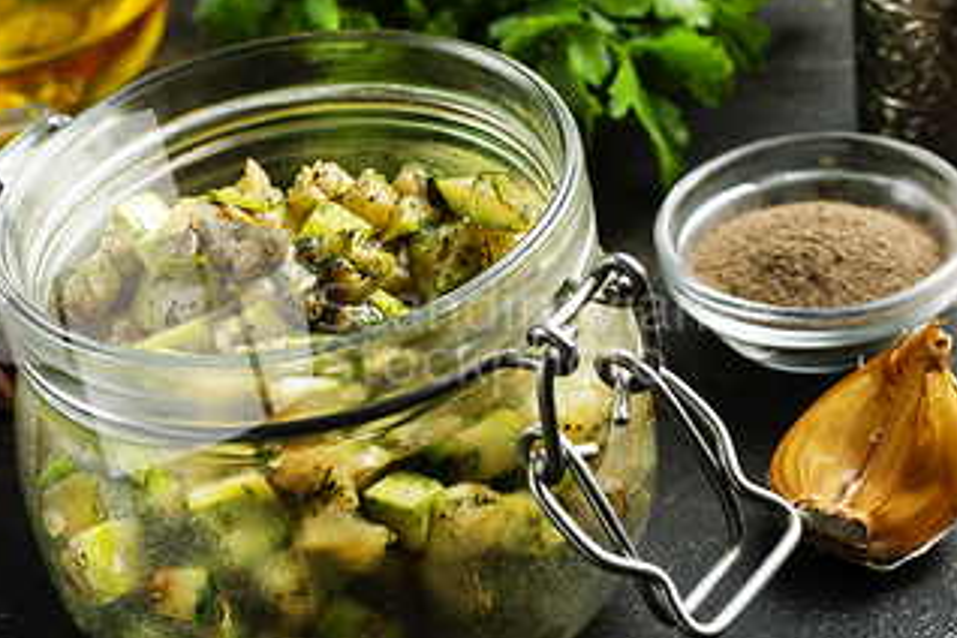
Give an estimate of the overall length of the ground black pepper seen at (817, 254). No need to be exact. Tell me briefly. 5cm or so.
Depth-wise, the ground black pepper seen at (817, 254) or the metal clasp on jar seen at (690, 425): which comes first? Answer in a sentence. Pretty sure it's the metal clasp on jar.
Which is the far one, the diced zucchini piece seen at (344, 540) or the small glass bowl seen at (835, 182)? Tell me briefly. The small glass bowl, by depth.
